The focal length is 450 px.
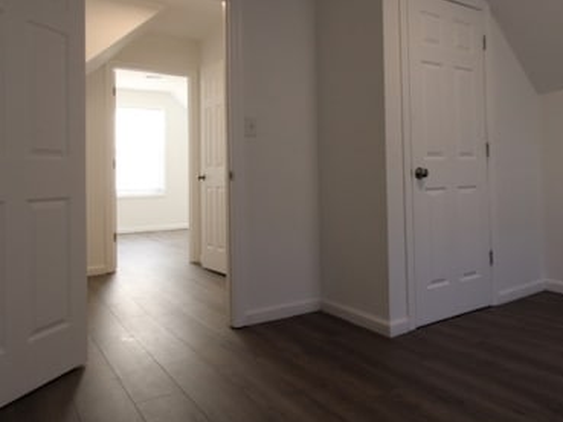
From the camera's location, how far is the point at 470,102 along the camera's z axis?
2748 millimetres

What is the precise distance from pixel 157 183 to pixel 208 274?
5099 millimetres

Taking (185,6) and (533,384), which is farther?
(185,6)

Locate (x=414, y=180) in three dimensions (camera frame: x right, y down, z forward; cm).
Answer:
(78, -18, 252)

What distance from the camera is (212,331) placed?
275 cm

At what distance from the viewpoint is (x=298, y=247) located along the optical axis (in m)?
2.98

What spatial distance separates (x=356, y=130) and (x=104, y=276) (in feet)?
10.1

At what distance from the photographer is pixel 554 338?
7.29 feet

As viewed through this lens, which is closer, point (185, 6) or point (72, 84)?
point (72, 84)

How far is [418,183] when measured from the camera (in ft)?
8.33

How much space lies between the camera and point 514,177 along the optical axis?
2993 millimetres

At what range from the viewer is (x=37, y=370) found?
83.2 inches

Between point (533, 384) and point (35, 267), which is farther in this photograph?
point (35, 267)

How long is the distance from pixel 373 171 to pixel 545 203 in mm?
1602

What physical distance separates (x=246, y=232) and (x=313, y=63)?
1.22 metres

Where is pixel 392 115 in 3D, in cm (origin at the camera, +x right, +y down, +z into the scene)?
(64, -55, 244)

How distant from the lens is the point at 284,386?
1.95m

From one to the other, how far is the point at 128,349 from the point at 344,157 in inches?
62.2

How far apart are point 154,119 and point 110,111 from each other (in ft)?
14.7

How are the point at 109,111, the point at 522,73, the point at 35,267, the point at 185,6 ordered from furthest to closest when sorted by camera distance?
the point at 109,111
the point at 185,6
the point at 522,73
the point at 35,267

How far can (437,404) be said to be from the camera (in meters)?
1.68

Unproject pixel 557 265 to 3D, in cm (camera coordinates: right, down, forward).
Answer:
(206, 41, 309)

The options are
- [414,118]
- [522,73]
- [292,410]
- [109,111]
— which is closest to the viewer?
[292,410]
